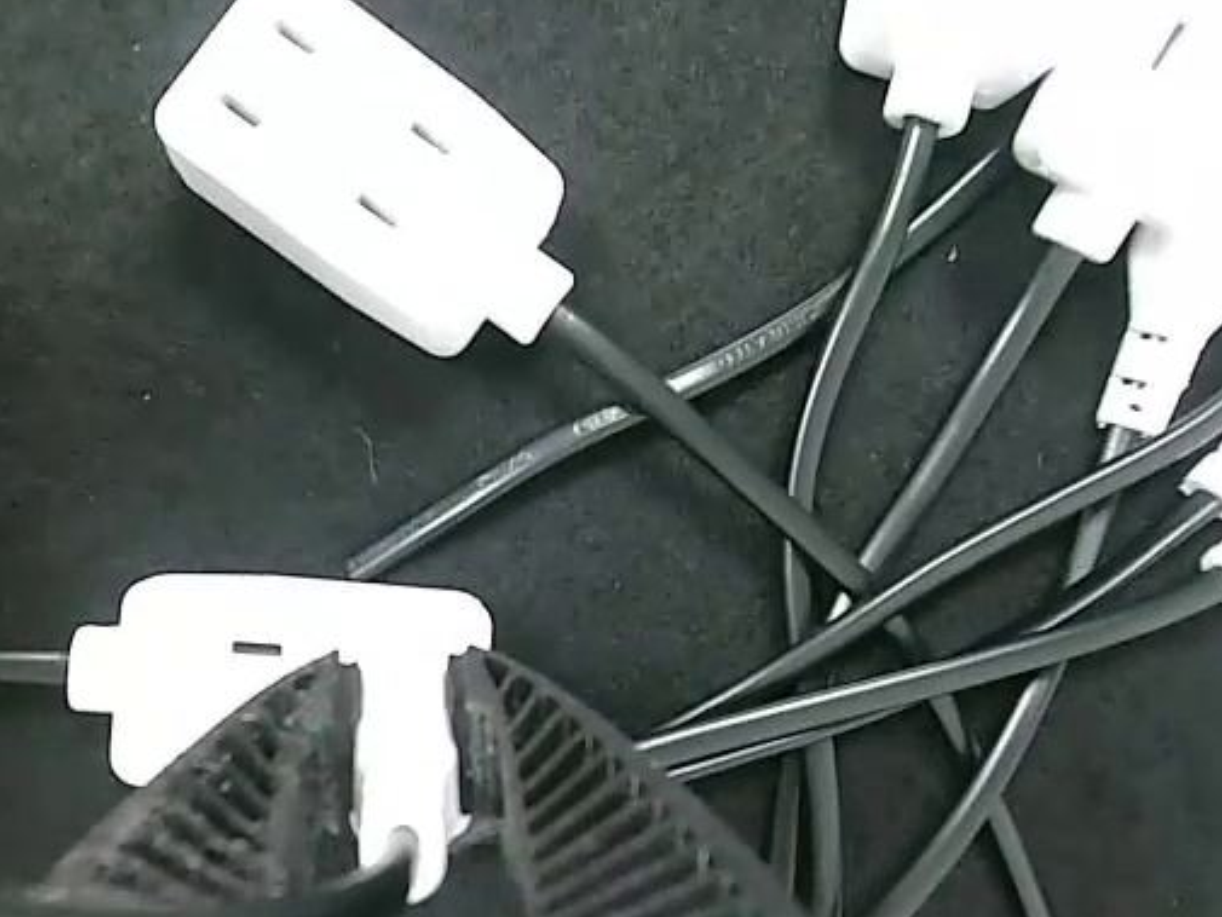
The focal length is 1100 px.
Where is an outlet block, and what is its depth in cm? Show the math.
Pixel: (364, 192)
Endpoints: (203, 44), (555, 304)
Apparent span = sqrt((555 - 203)**2 + (304 - 44)**2) = 438 px
Real span ~ 5.7 cm
Depth = focal length * real span / apparent span = 1100 * 5.7 / 438 = 14.3 cm
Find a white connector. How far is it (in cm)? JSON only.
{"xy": [279, 652], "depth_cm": 14.6}
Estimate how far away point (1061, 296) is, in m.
0.17
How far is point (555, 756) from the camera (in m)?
0.11
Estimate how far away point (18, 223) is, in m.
0.16
